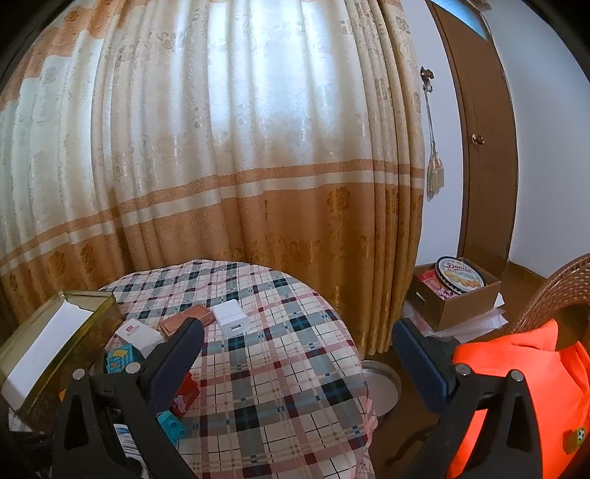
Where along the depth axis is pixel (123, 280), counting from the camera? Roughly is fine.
41 cm
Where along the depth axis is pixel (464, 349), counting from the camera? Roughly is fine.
28 cm
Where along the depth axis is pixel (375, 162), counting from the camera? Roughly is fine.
56 cm
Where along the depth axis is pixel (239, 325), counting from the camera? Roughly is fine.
27 cm
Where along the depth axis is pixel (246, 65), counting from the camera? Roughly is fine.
41 cm
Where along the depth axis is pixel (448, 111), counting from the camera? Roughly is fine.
72 cm
